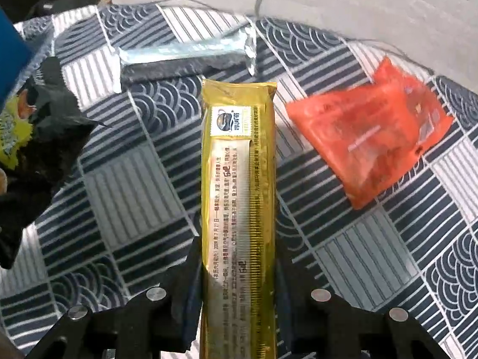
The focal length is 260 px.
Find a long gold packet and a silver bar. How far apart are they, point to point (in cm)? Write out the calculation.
Long gold packet: at (238, 203), depth ≈ 10.1 cm
Silver bar: at (186, 54), depth ≈ 21.5 cm
Gap in the image plane ≈ 13.1 cm
Depth gap = 21.5 - 10.1 = 11.4 cm
Distance = √(gap in the image plane² + depth gap²) = √(13.1² + 11.4²) = 17.4 cm
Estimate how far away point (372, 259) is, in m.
0.19
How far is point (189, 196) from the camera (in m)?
0.21
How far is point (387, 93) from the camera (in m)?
0.19
